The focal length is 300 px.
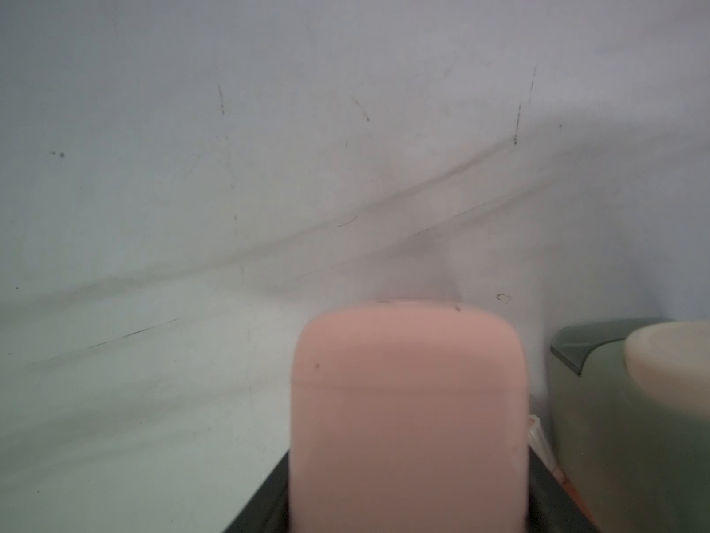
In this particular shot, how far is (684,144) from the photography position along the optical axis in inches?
4.03

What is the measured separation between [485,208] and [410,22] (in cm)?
7.8

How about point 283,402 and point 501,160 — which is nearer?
point 501,160

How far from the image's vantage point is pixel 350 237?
0.133 metres

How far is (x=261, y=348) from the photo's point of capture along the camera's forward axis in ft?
0.471

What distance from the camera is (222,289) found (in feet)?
0.477

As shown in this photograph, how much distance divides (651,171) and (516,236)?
58 millimetres

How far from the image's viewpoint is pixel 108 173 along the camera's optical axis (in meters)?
0.152

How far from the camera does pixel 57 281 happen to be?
161 millimetres

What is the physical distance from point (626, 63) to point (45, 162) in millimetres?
253

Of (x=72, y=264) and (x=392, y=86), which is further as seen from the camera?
(x=72, y=264)

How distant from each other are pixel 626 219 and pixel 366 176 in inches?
4.30

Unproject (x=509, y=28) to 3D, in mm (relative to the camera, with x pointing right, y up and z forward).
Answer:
(62, 90, 114)

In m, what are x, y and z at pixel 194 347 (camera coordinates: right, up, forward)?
(-0.073, -0.035, 0.150)

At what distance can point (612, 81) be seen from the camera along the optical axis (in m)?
0.107

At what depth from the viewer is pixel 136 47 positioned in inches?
5.75

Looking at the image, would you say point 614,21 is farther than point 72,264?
No

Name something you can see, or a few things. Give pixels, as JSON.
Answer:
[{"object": "blurred pink tray", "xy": [409, 416]}]
